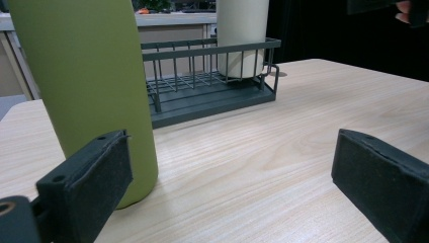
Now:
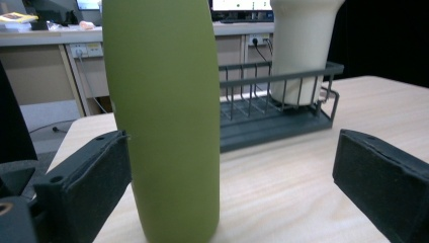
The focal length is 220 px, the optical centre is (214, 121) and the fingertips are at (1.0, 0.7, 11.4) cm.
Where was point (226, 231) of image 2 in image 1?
[165, 187]
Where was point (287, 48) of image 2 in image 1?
[228, 21]
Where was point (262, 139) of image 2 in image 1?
[209, 110]
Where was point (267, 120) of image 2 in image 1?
[214, 94]
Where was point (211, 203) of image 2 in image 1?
[150, 164]
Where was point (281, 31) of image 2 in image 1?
[222, 5]
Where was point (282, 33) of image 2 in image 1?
[223, 7]
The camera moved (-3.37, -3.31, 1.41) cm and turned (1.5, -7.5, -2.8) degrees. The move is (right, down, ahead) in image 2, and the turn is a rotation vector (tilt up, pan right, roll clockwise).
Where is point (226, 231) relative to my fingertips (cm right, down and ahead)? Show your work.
In image 1: (165, 187)
Lens distortion: small
With the camera's turn undone = (165, 187) rotated by (-1.5, 7.5, 2.8) degrees = (191, 190)
Shift in y = 190 - 231 = -41 px
Pixels from centre = 190 - 121 = 69 px
Depth = (focal length * move down - pixels from centre * move ahead) / shift = (220 * (-3.31) - 69 * 1.41) / (-41) = (-728.2 - 97.29) / (-41) = -825.49 / (-41) = 20.1 cm
Right of the camera = (x - centre x) * depth / focal length = (226 - 214) * 20.1 / 220 = 1.1 cm
Down from the camera = (y - centre y) * depth / focal length = (231 - 121) * 20.1 / 220 = 10.1 cm
From the fingertips = (right, down, depth) - fingertips = (1.1, 10.1, 20.1) - (1.0, 0.7, 11.4) = (0.1, 9.4, 8.7) cm
Between the fingers? no
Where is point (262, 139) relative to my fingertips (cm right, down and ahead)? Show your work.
In image 1: (209, 110)
Lens distortion: small
With the camera's turn undone = (209, 110) rotated by (-1.5, 7.5, 2.8) degrees = (238, 116)
Shift in x = 238 - 262 = -24 px
Pixels from centre = 238 - 214 = 24 px
Depth = (focal length * move right - pixels from centre * move ahead) / shift = (220 * (-3.37) - 24 * 1.41) / (-24) = (-741.4 - 33.84) / (-24) = -775.24 / (-24) = 32.3 cm
Right of the camera = (x - centre x) * depth / focal length = (262 - 214) * 32.3 / 220 = 7.0 cm
Down from the camera = (y - centre y) * depth / focal length = (139 - 121) * 32.3 / 220 = 2.6 cm
From the fingertips = (right, down, depth) - fingertips = (7.0, 2.6, 32.3) - (1.0, 0.7, 11.4) = (6.0, 1.9, 20.9) cm
Between the fingers? no
